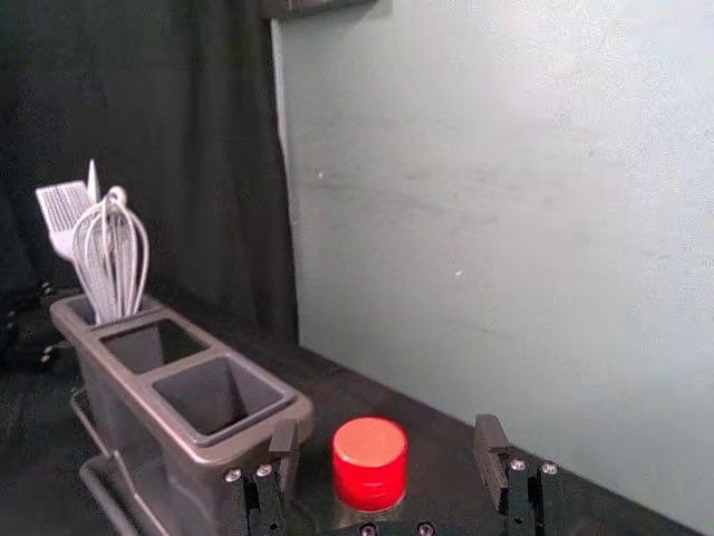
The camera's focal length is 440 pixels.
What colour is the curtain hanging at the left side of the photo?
Black
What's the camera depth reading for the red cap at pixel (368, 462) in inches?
Roughly 6.3 inches.
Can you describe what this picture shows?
A robot gripper's jaws are on either side of a bottle with a red cap on a dark surface, next to a grey utensil holder with pale utensils in it, with a black curtain and a pale wall behind.
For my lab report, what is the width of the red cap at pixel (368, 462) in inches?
Roughly 1.1 inches.
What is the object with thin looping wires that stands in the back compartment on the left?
It is a whisk.
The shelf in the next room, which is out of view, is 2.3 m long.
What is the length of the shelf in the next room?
2.3 m
